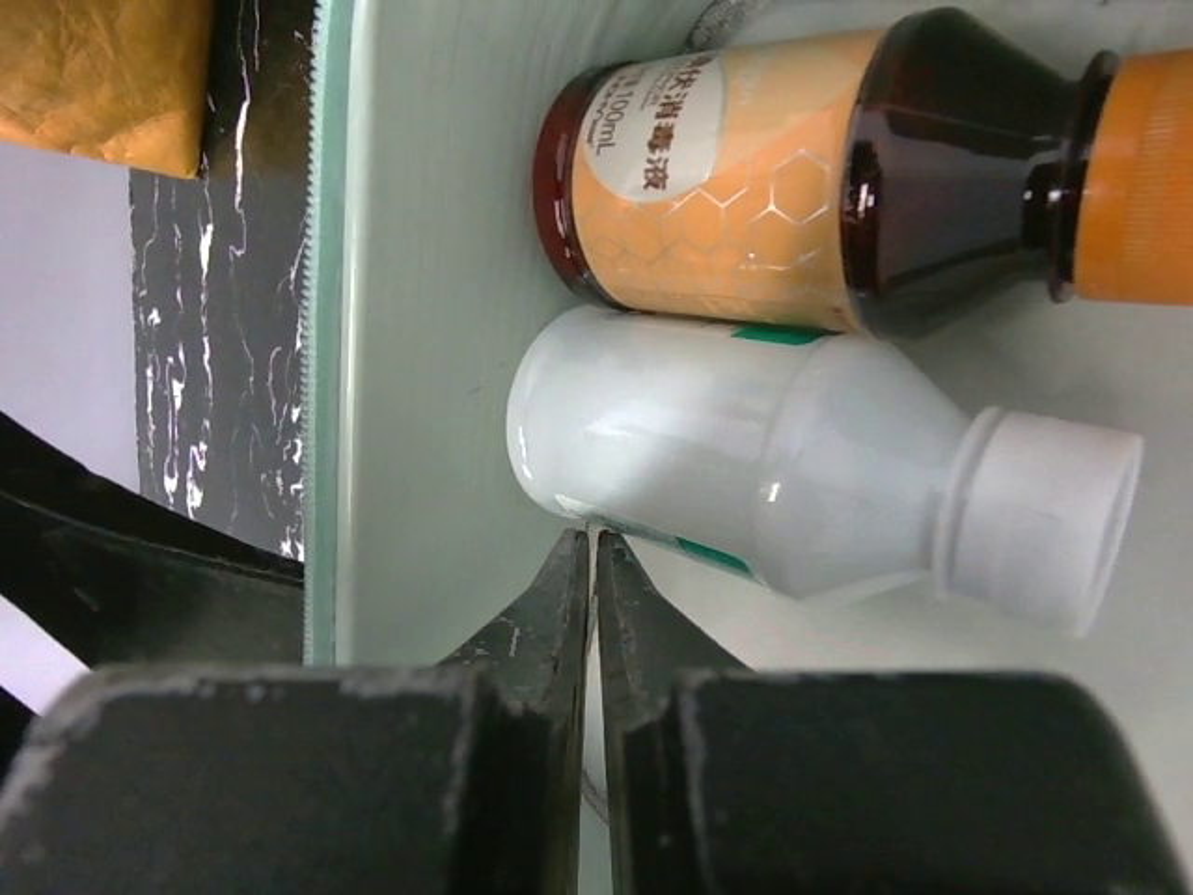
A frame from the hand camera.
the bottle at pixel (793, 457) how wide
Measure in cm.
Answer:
4.0 centimetres.
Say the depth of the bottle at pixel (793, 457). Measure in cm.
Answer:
10.5 centimetres.
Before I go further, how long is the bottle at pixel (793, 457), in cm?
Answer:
10.2 centimetres.
